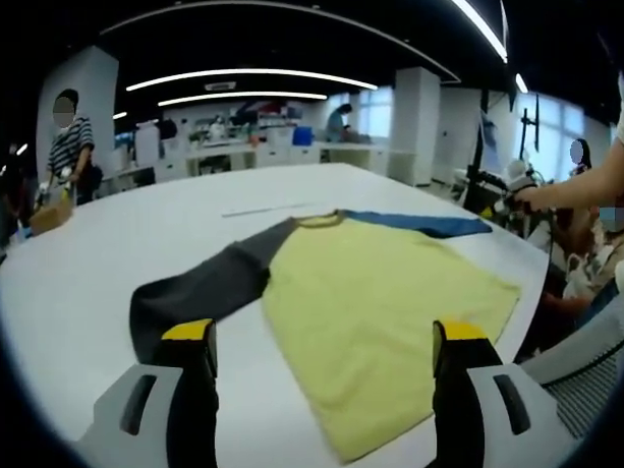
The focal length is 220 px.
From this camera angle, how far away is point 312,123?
17.847 feet

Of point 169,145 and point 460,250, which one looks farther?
point 169,145

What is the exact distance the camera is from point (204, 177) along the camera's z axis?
0.97 meters

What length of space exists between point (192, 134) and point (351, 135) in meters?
3.89

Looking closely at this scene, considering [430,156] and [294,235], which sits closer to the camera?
[294,235]

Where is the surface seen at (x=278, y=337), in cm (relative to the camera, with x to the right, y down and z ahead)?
(-3.7, 11.1, 21.2)

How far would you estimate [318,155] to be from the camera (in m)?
2.54

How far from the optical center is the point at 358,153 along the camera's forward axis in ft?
10.00

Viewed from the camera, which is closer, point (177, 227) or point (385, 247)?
point (385, 247)

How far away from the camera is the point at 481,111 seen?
541 mm

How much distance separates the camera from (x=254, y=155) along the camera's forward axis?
229.6cm

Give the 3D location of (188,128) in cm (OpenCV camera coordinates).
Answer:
(-317.0, -265.1, 436.3)

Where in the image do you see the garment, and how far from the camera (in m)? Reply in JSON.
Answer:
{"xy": [381, 318], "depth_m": 0.234}

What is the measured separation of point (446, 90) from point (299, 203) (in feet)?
16.13

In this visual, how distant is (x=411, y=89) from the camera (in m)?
3.17

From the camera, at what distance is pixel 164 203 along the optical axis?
62.4 cm

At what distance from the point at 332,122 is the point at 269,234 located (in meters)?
3.61

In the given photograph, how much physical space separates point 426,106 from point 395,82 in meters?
0.89
